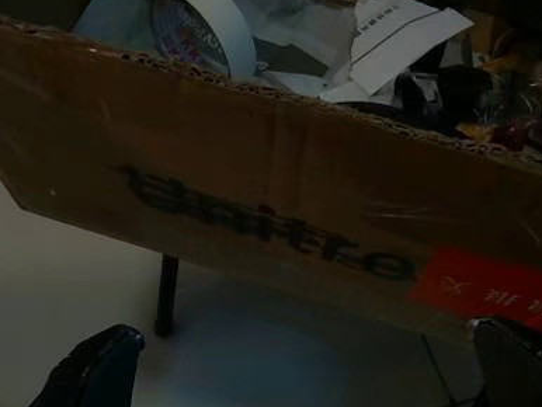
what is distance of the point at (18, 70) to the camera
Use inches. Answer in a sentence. The camera is 10.0 inches from the point at (18, 70).
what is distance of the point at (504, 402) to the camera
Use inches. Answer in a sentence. The camera is 3.8 inches from the point at (504, 402).
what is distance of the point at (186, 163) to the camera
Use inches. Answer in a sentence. The camera is 10.8 inches from the point at (186, 163).
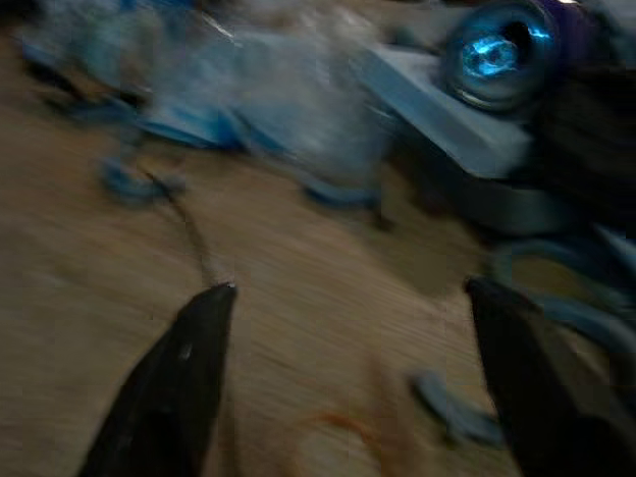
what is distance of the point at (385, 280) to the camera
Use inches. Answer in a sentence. The camera is 8.6 inches from the point at (385, 280).
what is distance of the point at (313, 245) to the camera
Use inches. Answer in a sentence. The camera is 9.2 inches from the point at (313, 245).
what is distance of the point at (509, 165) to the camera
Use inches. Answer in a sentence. The camera is 8.4 inches from the point at (509, 165).
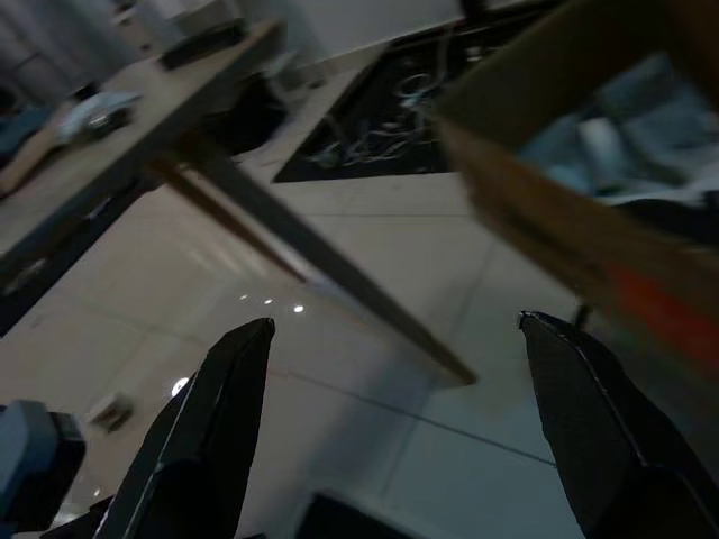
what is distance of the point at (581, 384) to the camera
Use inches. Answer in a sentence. The camera is 3.3 inches from the point at (581, 384).
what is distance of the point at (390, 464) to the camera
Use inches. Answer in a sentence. The camera is 37.7 inches from the point at (390, 464).
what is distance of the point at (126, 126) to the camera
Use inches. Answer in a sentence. The camera is 18.9 inches from the point at (126, 126).
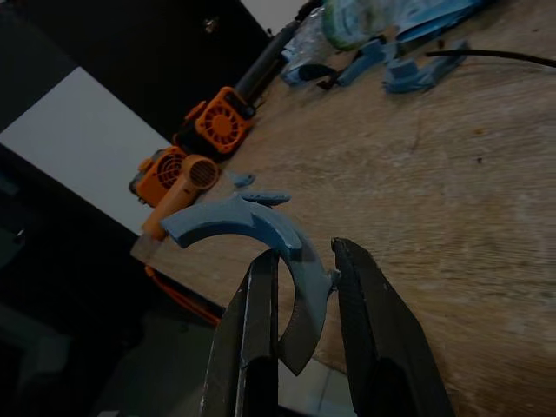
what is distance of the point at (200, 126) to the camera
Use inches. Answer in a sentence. The camera is 25.0 inches from the point at (200, 126).
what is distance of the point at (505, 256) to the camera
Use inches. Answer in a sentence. The camera is 5.8 inches from the point at (505, 256).
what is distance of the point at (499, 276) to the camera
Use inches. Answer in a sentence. The camera is 5.7 inches from the point at (499, 276).
